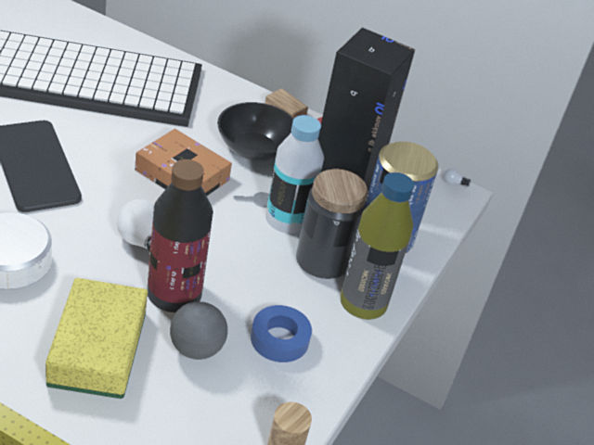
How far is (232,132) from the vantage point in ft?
4.103

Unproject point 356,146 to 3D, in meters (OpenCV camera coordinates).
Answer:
(0.068, -0.087, 1.140)

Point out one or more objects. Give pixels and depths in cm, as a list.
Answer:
- phone [36, 167]: 114.6 cm
- keyboard [97, 79]: 127.6 cm

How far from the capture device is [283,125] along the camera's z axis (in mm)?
1259

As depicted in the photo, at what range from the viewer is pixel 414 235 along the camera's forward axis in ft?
3.703

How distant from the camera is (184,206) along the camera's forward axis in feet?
3.093

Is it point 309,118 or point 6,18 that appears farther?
point 6,18

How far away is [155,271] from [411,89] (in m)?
0.799

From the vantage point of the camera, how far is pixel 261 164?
4.027 feet

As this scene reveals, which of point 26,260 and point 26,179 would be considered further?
point 26,179

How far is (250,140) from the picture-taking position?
49.33 inches

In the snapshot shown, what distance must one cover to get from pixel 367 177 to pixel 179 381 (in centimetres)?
35.2

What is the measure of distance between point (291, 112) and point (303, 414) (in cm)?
49.7

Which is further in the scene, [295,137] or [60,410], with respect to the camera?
[295,137]

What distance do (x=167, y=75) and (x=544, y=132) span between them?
63.4 centimetres

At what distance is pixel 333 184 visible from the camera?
40.94 inches

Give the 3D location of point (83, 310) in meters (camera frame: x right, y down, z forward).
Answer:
(-0.206, 0.085, 0.964)

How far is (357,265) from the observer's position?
1.023 metres
